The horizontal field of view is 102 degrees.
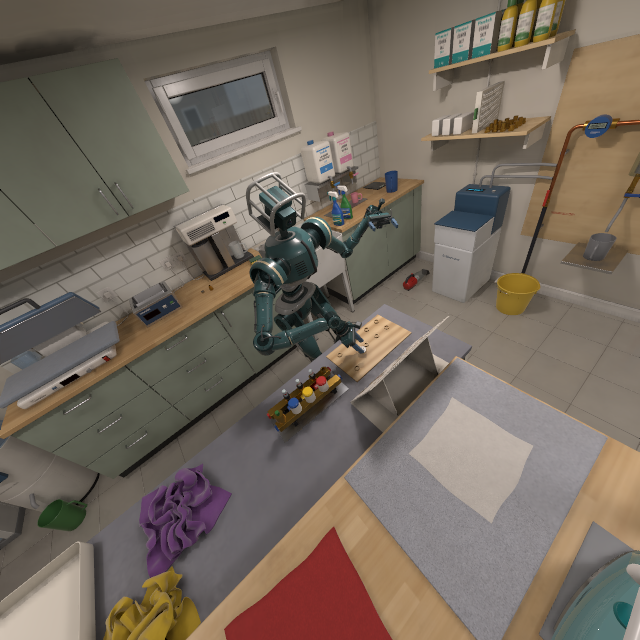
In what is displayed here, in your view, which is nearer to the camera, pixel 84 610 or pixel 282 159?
pixel 84 610

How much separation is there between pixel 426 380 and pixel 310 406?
491 mm

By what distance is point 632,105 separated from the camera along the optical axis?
4.575ft

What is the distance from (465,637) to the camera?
547 mm

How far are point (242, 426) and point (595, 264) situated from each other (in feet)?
7.741

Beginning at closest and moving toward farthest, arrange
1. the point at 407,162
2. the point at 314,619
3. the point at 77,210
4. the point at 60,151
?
1. the point at 314,619
2. the point at 60,151
3. the point at 77,210
4. the point at 407,162

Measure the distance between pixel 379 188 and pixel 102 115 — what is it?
2.147 metres

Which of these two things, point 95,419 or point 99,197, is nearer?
point 99,197

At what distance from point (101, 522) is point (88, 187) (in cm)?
211.6

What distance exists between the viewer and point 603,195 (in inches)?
65.53

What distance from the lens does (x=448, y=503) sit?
70.8 centimetres

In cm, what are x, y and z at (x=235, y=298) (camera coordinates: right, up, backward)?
(-59.9, 15.2, -184.2)

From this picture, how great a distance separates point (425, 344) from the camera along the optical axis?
3.348 feet

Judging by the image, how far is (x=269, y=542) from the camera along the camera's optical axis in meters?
0.809

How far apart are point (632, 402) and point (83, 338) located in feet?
11.094

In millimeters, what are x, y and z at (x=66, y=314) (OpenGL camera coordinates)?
(-1463, 32, -1500)

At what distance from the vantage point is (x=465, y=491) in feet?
2.354

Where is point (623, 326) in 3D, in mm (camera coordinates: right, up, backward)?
(2212, -47, -1894)

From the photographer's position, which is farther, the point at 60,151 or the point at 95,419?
the point at 95,419

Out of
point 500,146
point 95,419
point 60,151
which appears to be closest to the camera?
point 60,151

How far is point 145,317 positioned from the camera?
5.593ft

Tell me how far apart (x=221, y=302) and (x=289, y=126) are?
161.1 cm

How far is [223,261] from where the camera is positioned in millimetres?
2079
